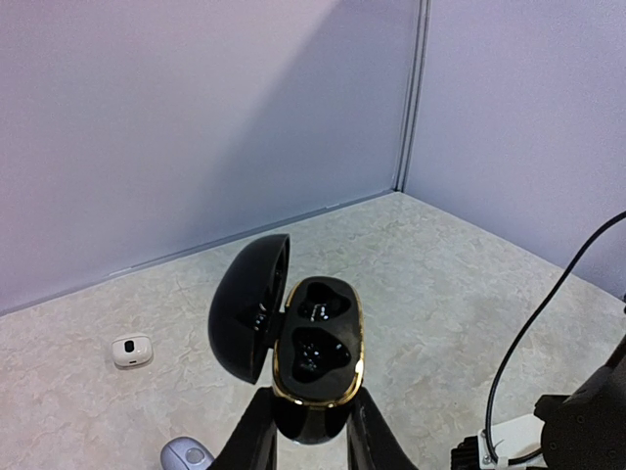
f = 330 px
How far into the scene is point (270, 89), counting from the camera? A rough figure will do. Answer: 60 centimetres
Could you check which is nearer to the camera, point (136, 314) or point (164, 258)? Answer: point (136, 314)
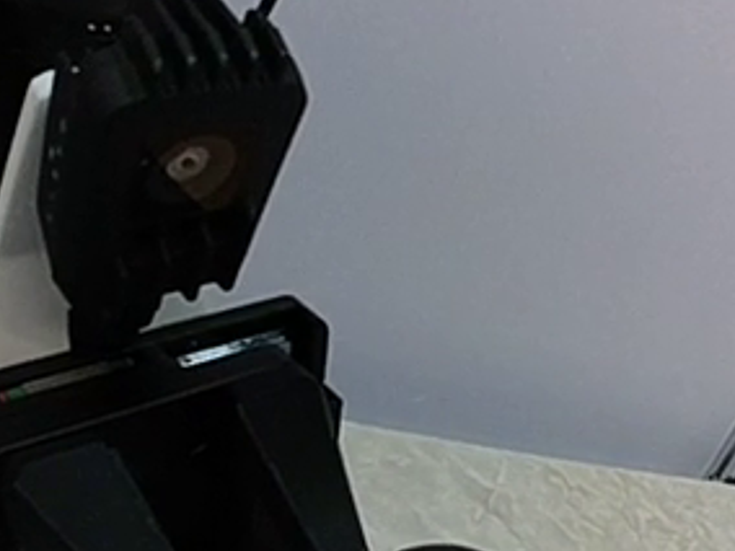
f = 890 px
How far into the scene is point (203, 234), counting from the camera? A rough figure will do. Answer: 15 centimetres
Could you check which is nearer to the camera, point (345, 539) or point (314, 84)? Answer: point (345, 539)
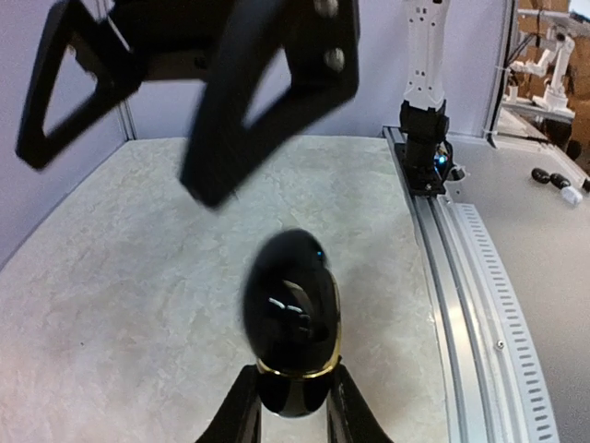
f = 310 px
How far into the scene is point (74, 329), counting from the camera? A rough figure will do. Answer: 32 centimetres
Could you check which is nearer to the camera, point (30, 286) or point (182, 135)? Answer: point (30, 286)
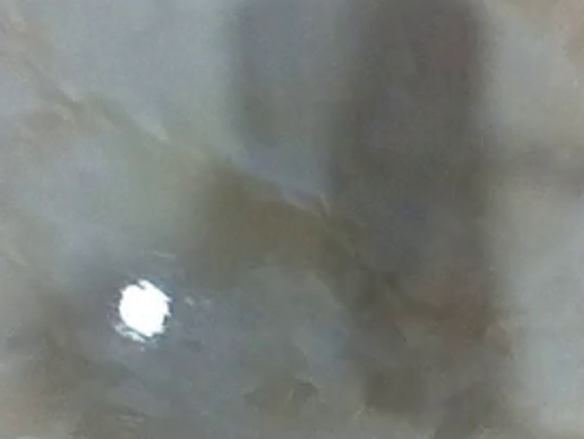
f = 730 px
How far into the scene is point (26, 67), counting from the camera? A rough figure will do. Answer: 11 centimetres
